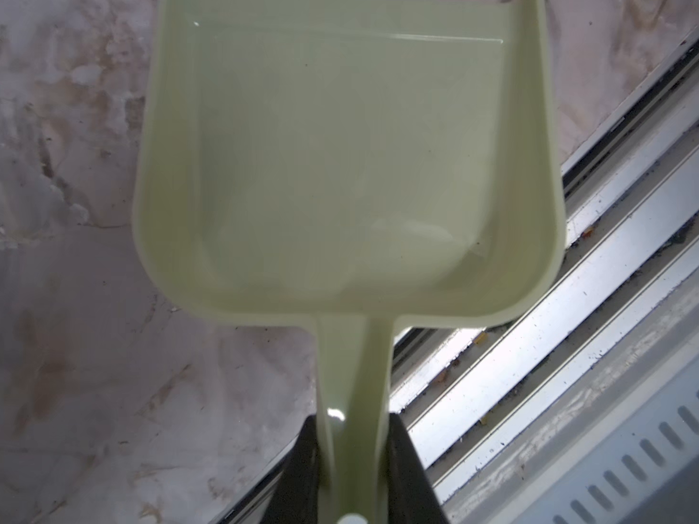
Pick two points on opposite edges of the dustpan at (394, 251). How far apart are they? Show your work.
Physical size ≈ 11.4 cm
Endpoints: (133, 231), (560, 264)
Apparent size = sqrt((560 - 133)^2 + (264 - 231)^2) = 428 px
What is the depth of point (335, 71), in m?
0.115
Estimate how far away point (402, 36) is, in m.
0.116
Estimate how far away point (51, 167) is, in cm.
13.8
